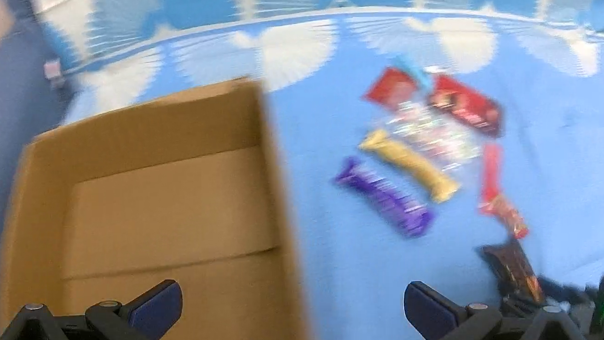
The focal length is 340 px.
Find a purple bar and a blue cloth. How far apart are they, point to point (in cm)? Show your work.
Purple bar: at (384, 196), depth: about 37.9 cm
Blue cloth: at (581, 169), depth: about 37.0 cm
Gap across the image: about 31.8 cm
Depth gap = 37.9 - 37.0 = 0.9 cm
Total distance = sqrt(gap across the image^2 + depth gap^2) = sqrt(31.8^2 + 0.9^2) = 31.8 cm
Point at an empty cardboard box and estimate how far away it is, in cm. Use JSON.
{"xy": [153, 132], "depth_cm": 34.6}
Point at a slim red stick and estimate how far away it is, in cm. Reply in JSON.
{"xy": [490, 172], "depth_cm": 38.5}
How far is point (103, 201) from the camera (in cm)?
38.0
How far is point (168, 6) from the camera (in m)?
0.457
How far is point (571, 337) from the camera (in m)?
0.064
